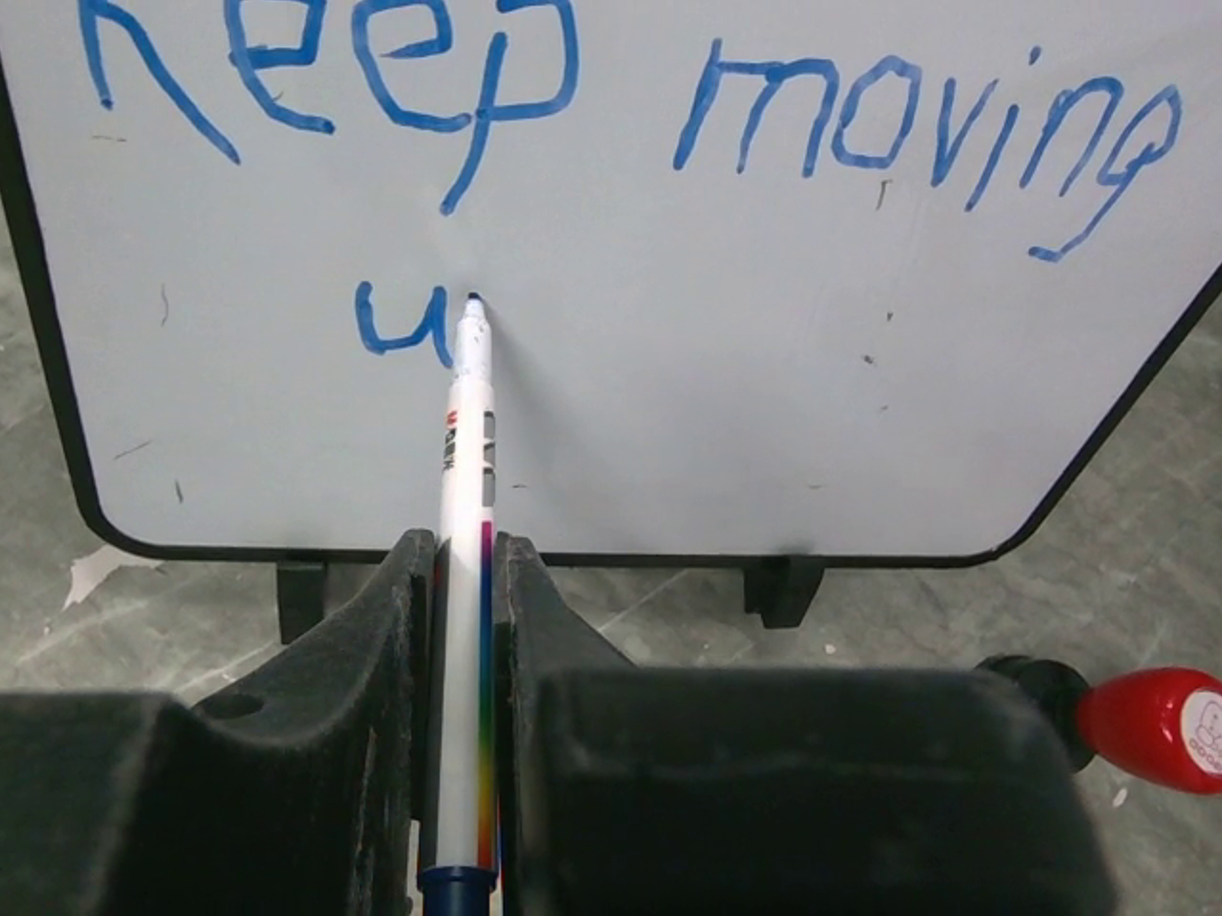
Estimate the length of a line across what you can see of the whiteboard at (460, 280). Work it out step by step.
Real size ≈ 29.3 cm
Edges: (25, 280), (1211, 280)
Size in the image = 1211 − 25 = 1186 px
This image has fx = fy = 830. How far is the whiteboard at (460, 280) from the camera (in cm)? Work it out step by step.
Distance = focal length × real size ÷ size in the image = 830 × 29.3 ÷ 1186 = 20.5 cm
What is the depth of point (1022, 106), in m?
0.180
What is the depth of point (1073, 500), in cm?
33.4
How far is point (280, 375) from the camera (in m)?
0.206
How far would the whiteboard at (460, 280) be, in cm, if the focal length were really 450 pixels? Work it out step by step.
Distance = focal length × real size ÷ size in the image = 450 × 29.3 ÷ 1186 = 11.1 cm
